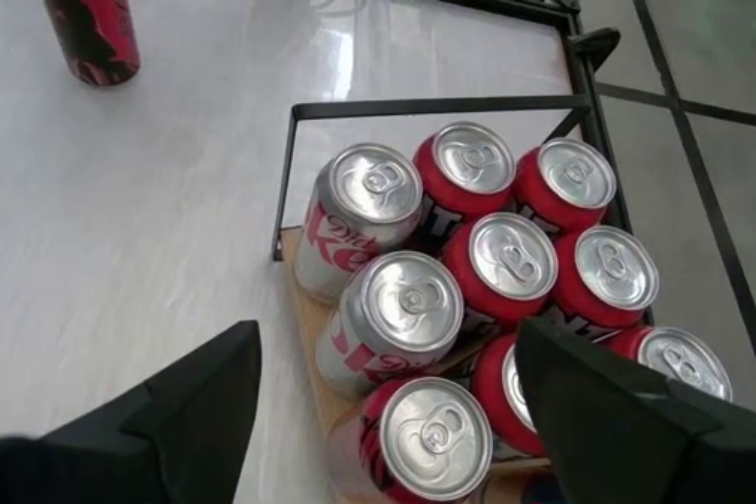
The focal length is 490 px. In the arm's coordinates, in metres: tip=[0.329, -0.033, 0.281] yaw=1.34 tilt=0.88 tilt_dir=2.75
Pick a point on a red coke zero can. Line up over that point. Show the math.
Red coke zero can: at (564, 184)
Spot straight below the gripper: (284, 482)
Offset right in the picture ≈ 0.149 m
Offset up in the picture ≈ 0.157 m
Picture right, in the arm's axes = (cos(yaw), sin(yaw)) = (cos(1.34), sin(1.34)) = (0.229, 0.973)
Picture up, in the arm's axes = (-sin(yaw), cos(yaw)) = (-0.973, 0.229)
Move = offset right · picture right + offset up · picture up = 0.149 · (0.229, 0.973) + 0.157 · (-0.973, 0.229) = (-0.119, 0.181) m
Target = tip + move = (0.329, -0.033) + (-0.119, 0.181) = (0.210, 0.148) m
Distance to move = √((-0.119)² + 0.181²) = 0.217 m
Lined up already (within 0.02 m)? 0.217 ≥ 0.02, so no
